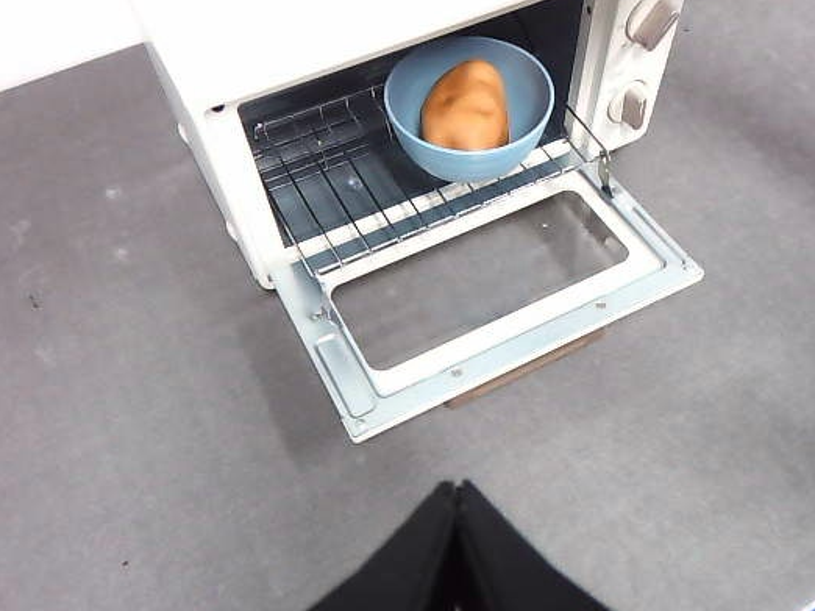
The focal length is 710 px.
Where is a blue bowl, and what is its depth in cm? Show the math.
Pixel: (417, 72)
Opposite edges: (386, 110), (551, 110)
Apparent size = 551 − 386 = 165 px
True size ≈ 12.3 cm
Depth = focal length × true size ÷ apparent size = 710 × 12.3 ÷ 165 = 52.9 cm
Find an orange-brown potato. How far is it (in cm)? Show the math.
Pixel: (466, 117)
Opposite edges: (423, 104), (505, 104)
Apparent size = 505 − 423 = 82 px
True size ≈ 6.1 cm
Depth = focal length × true size ÷ apparent size = 710 × 6.1 ÷ 82 = 52.8 cm
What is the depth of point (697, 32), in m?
0.741
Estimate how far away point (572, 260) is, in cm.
59.7
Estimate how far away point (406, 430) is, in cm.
51.9
